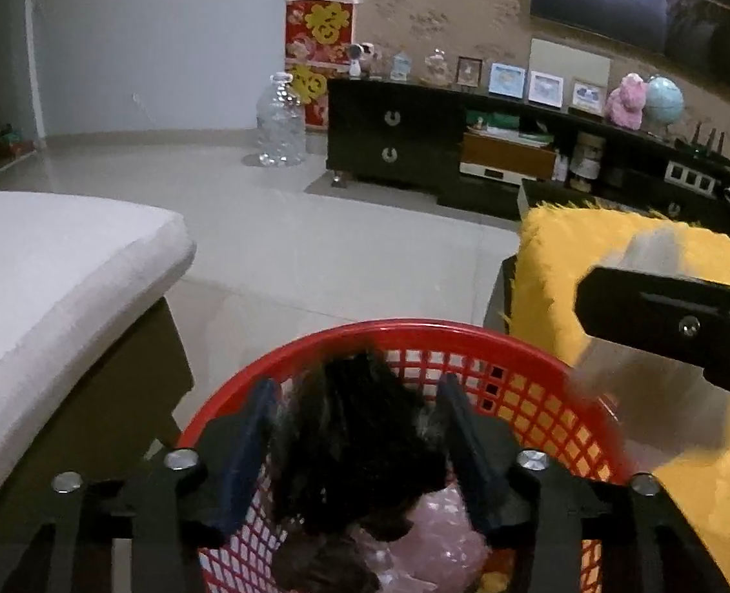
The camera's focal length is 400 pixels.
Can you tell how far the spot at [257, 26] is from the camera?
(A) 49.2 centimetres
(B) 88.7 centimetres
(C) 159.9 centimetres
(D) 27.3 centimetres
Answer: (C) 159.9 centimetres
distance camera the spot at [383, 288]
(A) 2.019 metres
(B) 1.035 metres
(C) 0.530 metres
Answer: (B) 1.035 metres
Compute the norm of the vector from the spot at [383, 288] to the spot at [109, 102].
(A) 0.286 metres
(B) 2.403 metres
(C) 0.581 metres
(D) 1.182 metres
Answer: (B) 2.403 metres
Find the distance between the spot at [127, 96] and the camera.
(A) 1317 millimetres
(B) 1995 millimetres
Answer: (B) 1995 millimetres
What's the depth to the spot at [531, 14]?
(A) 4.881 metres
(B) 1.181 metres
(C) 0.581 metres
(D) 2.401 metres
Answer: (B) 1.181 metres
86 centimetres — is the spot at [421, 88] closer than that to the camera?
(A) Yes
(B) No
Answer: (B) No
